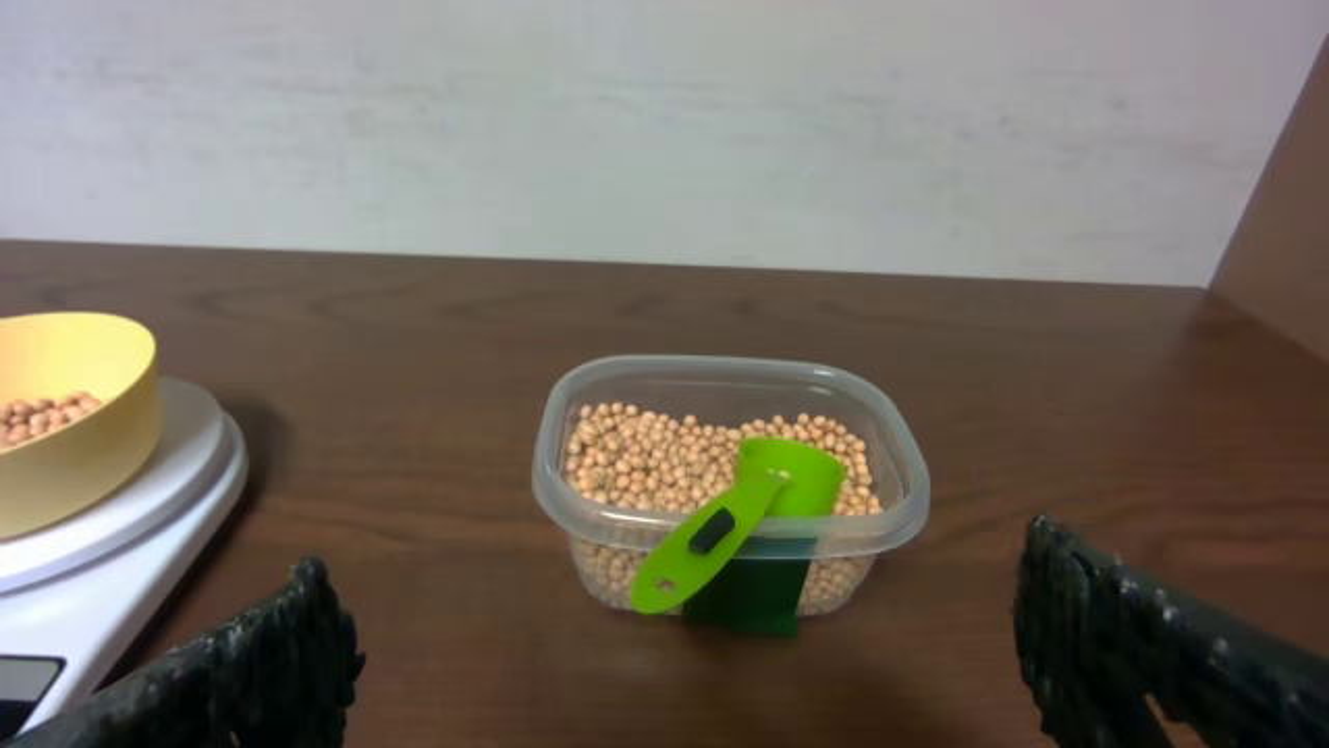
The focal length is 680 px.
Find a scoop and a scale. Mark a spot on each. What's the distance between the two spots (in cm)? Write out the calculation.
Scoop: pixel (785, 487), depth ≈ 27.5 cm
Scale: pixel (90, 570), depth ≈ 26.9 cm
Difference in the image plane ≈ 28.4 cm
Depth difference = 27.5 - 26.9 = 0.6 cm
Total distance = √(difference in the image plane² + depth difference²) = √(28.4² + 0.6²) = 28.4 cm
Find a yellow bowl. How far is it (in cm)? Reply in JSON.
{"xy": [71, 352], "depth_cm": 32.1}
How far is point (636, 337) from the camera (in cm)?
50.3
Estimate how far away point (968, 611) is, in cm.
30.6
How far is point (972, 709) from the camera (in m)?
0.264
